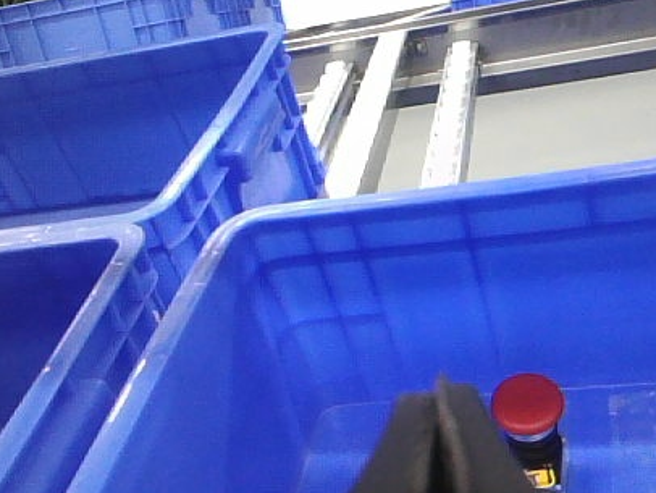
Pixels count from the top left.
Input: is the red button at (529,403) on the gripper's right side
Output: yes
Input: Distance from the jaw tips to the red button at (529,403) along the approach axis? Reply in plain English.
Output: 26.4 cm along the approach axis.
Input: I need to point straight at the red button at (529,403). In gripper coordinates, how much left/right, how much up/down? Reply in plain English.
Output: Move the gripper 5.2 cm right and 16.1 cm down.
